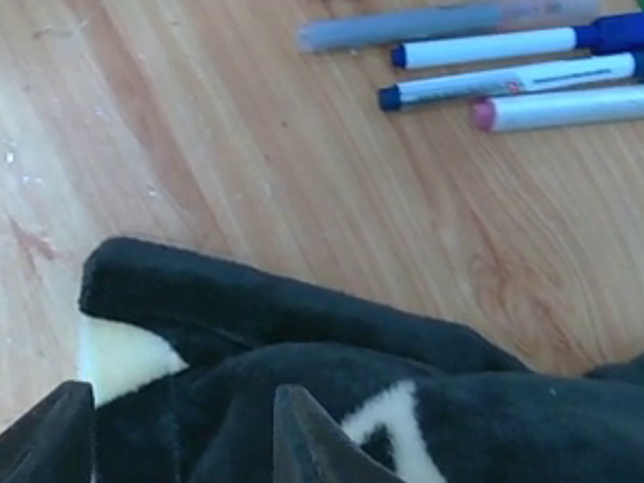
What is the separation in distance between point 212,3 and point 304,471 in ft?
0.898

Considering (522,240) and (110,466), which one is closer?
(110,466)

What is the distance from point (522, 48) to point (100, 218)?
0.180m

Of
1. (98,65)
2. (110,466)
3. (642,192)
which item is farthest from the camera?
(642,192)

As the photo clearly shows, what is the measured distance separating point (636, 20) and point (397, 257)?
0.131 meters

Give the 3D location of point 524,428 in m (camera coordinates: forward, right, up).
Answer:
(0.239, 0.056, -0.052)

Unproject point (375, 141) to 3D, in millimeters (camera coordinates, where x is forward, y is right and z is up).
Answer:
(345, 21, 40)

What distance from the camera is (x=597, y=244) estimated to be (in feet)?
1.156

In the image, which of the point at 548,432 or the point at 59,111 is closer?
the point at 548,432

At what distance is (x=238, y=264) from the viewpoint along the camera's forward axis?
32.3 centimetres

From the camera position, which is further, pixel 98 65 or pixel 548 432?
pixel 98 65

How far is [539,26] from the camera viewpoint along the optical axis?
35.2 centimetres

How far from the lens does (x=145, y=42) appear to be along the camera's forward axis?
0.338 metres

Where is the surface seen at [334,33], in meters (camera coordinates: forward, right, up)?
(0.338, 0.004, 0.081)

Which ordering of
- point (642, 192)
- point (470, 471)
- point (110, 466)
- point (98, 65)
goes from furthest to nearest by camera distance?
point (642, 192), point (98, 65), point (110, 466), point (470, 471)

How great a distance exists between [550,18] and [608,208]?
79 millimetres

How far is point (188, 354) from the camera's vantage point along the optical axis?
12.49 inches

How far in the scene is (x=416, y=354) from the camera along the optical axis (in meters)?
0.314

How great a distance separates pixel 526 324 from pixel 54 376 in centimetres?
19.0

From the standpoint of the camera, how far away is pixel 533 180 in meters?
0.352

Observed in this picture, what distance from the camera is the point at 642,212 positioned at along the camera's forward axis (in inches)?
14.01

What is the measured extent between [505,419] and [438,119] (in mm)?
146

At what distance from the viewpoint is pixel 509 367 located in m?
0.331
